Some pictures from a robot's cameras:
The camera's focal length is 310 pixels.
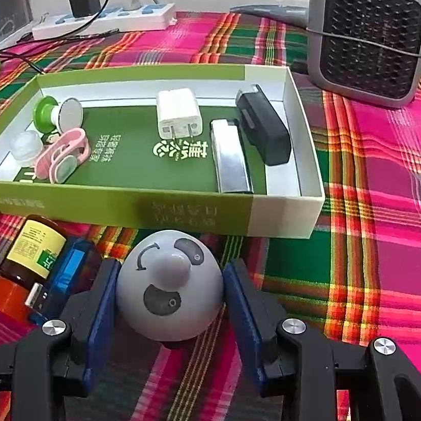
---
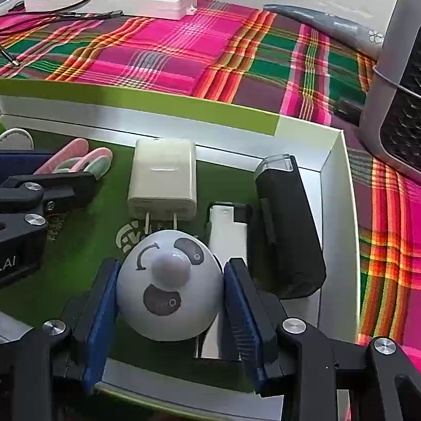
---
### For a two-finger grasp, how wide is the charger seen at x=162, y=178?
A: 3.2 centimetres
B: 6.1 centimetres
A

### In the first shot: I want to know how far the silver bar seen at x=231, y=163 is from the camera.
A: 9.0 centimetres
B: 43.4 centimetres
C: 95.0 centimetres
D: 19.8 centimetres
D

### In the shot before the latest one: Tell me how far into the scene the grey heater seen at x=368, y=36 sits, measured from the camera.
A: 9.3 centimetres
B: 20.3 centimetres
B

